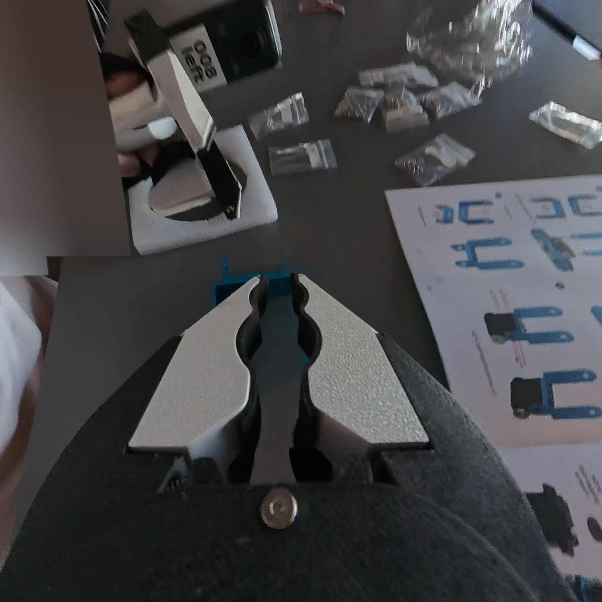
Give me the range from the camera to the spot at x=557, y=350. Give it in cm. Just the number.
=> 18.9
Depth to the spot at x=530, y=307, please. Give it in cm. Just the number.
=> 20.5
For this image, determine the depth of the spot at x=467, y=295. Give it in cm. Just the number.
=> 21.1
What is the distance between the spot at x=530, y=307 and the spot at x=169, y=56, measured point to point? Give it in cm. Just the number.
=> 25.9
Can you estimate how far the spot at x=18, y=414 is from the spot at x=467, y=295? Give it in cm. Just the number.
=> 31.8
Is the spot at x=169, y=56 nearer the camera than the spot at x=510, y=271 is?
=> yes
